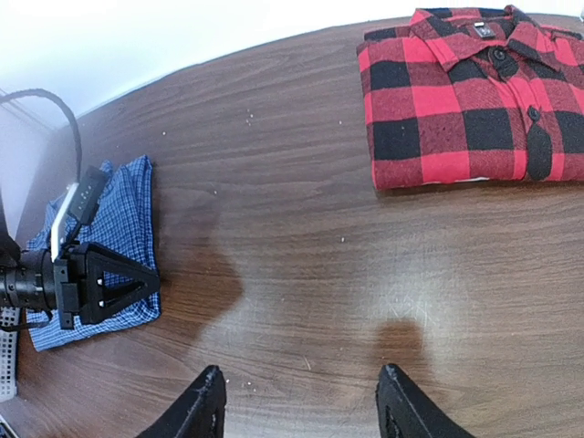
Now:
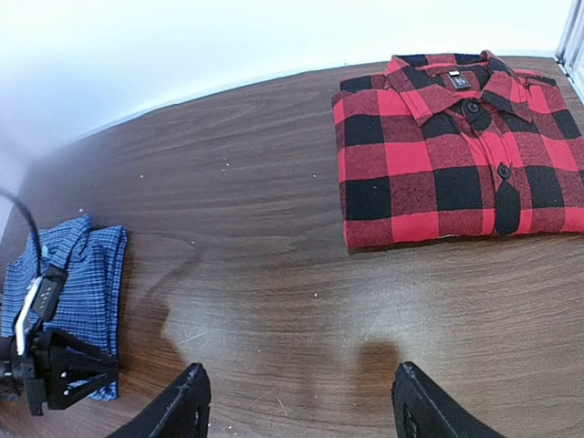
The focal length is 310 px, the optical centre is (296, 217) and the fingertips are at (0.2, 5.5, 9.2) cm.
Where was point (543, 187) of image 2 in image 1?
[573, 133]
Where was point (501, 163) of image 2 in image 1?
[530, 106]
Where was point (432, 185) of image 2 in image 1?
[461, 125]
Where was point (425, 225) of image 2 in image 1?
[456, 165]
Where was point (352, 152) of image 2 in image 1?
[379, 96]
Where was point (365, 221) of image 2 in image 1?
[393, 160]
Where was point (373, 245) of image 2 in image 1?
[403, 187]
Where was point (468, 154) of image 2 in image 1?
[496, 97]
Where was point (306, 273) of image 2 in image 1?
[332, 217]
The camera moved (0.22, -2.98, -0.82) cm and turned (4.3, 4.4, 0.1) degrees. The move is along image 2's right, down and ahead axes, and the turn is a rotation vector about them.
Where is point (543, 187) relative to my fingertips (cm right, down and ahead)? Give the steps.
Match in image 1: (573, 133)
Lens distortion: too large to triangulate
Depth ≈ 20.3 cm
Right of the camera ≈ 20.9 cm
Down from the camera ≈ -2.5 cm
Offset = (right, down, depth) − fingertips = (20.9, -2.5, 20.3) − (0.2, 5.5, 9.2) = (20.7, -8.0, 11.1) cm
Between the fingers? no
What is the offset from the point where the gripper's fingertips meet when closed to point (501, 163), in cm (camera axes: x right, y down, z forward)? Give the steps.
Match in image 1: (530, 106)
Lens distortion: too large to triangulate
Depth ≈ 21.6 cm
Right of the camera ≈ 17.0 cm
Down from the camera ≈ -4.4 cm
Offset = (right, down, depth) − fingertips = (17.0, -4.4, 21.6) − (0.2, 5.5, 9.2) = (16.8, -9.9, 12.4) cm
Between the fingers? no
